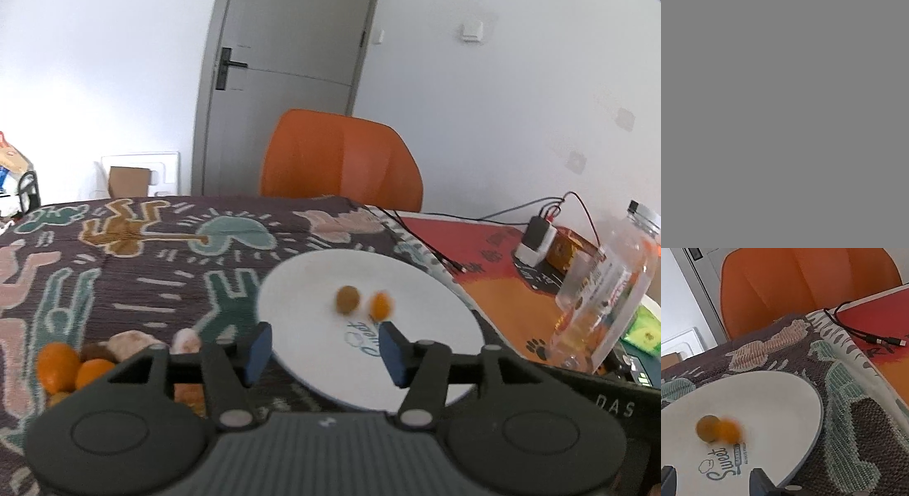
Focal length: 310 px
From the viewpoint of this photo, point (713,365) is 48.8 centimetres away.
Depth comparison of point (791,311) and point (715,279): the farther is point (715,279).
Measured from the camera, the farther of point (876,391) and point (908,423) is point (876,391).
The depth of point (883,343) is 39.7 centimetres.
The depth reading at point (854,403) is 27.8 centimetres.
